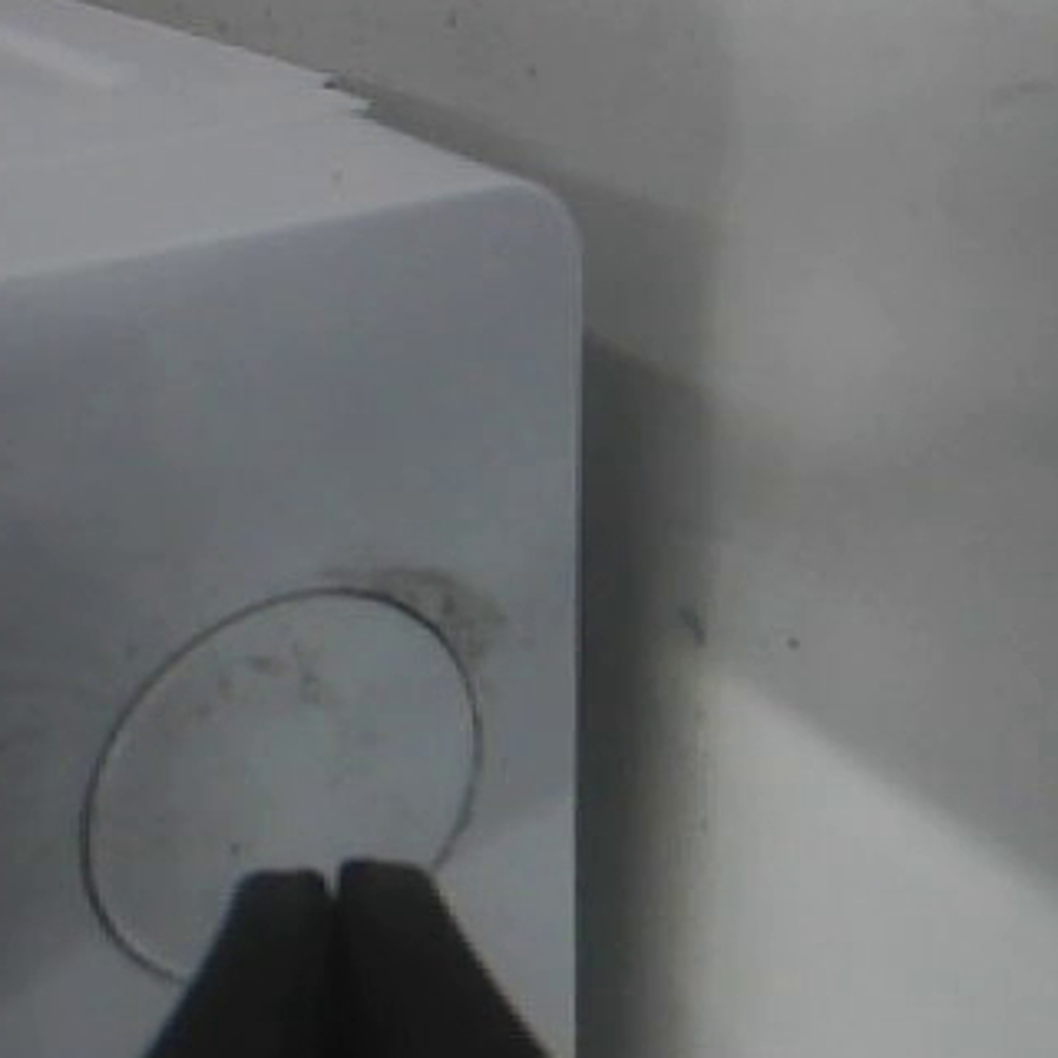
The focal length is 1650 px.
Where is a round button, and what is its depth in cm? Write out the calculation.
Location: (305, 738)
Endpoints: (88, 850), (465, 682)
Size in pixels = √((465 - 88)² + (850 - 682)²) = 413 px
Physical size ≈ 3.4 cm
Distance = focal length × physical size / size in pixels = 1650 × 3.4 / 413 = 13.6 cm
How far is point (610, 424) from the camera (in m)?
0.162
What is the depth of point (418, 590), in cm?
13.3
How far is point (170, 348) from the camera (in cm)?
11.5
